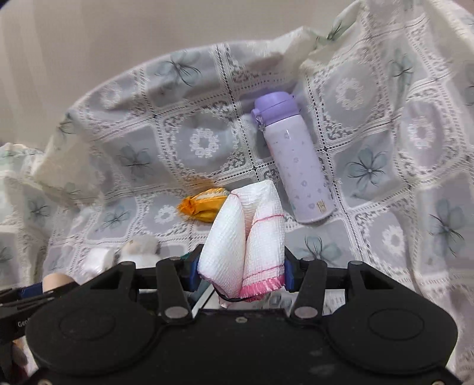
**Question:** If the purple bottle at (295, 166) and the pink hem swapped places, would the purple bottle at (295, 166) end up farther from the camera than it is now?
(A) yes (B) no
**Answer:** (B) no

**Question:** Under the rule 'ignore the pink hem unless it is the farther of it and the purple bottle at (295, 166) from the lens', is the pink hem ignored?
(A) yes (B) no
**Answer:** (A) yes

